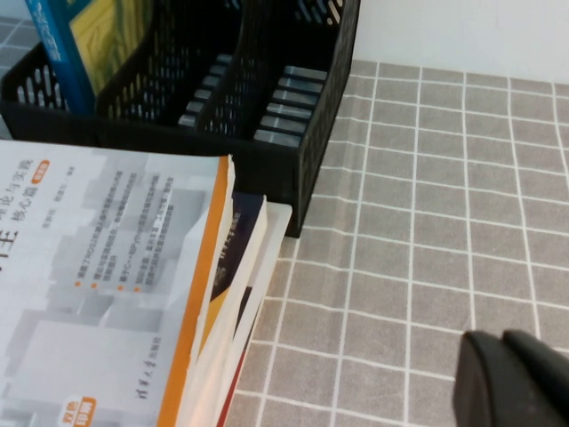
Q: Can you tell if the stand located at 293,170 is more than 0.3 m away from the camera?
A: Yes.
